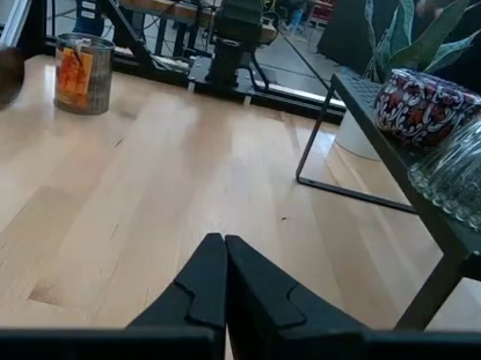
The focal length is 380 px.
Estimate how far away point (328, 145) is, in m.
0.607
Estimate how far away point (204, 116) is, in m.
0.594
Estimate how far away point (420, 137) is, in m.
0.263
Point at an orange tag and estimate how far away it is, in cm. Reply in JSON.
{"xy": [72, 79], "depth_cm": 47.7}
